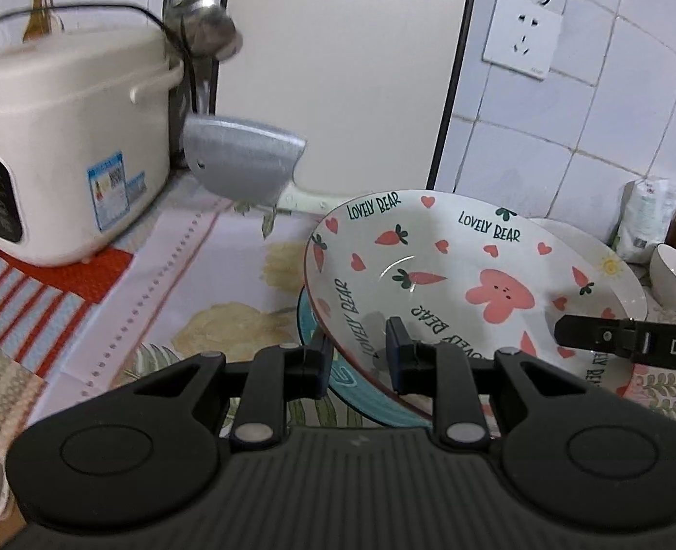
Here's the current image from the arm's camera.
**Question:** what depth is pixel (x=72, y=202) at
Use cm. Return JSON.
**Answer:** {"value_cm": 25.5}

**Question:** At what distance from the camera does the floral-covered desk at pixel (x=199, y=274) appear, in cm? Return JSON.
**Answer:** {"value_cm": 32.6}

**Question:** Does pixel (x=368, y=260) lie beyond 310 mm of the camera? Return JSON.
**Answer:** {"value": false}

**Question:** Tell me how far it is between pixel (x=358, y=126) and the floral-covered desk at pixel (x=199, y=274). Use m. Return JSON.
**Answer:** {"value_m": 0.235}

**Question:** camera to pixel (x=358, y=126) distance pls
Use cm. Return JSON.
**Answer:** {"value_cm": 38.5}

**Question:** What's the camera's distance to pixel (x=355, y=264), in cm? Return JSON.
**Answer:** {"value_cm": 21.4}

